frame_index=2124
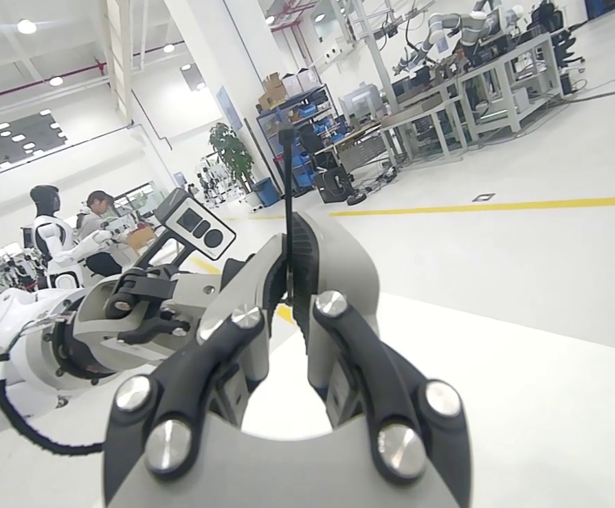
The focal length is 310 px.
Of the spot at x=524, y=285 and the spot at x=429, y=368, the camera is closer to the spot at x=429, y=368.
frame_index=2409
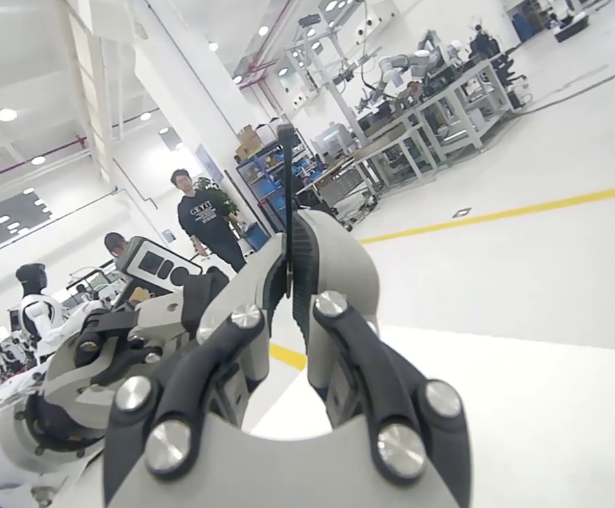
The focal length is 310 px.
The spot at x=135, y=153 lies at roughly 712 centimetres from the camera.
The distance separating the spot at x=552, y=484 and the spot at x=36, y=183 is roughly 897 centimetres.
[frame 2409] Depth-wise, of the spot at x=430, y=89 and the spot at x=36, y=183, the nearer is the spot at x=430, y=89.
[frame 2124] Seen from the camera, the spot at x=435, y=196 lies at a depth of 283 centimetres.
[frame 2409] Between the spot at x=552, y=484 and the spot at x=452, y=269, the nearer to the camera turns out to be the spot at x=552, y=484.
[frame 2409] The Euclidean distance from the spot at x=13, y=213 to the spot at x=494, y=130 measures 899 centimetres.
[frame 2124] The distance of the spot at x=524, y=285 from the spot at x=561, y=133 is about 216 centimetres.
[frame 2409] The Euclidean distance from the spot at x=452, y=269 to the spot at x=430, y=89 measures 259 centimetres.
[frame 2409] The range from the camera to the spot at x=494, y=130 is 376 centimetres.
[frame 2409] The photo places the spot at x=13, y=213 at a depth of 617 centimetres.
